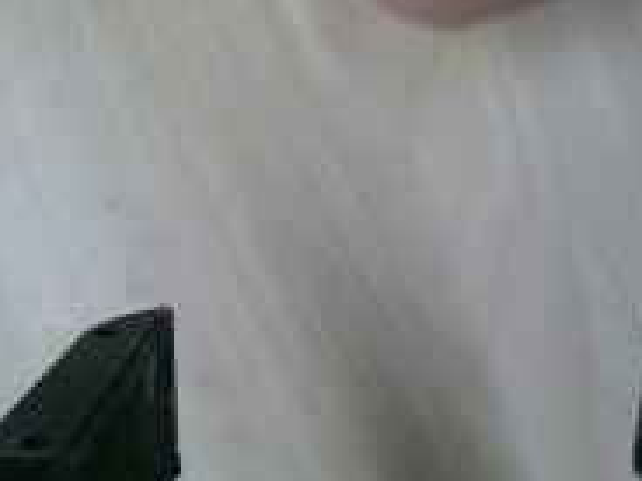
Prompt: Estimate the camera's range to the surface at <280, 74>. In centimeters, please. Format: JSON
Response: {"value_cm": 15.8}

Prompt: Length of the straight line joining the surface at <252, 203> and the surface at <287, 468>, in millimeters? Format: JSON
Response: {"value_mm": 54}

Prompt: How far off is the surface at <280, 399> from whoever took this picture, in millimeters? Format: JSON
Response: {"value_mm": 149}

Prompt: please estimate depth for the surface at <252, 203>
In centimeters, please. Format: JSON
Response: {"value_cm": 15.5}

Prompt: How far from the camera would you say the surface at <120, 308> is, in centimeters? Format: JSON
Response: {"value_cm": 15.4}

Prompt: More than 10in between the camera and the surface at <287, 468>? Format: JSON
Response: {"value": false}

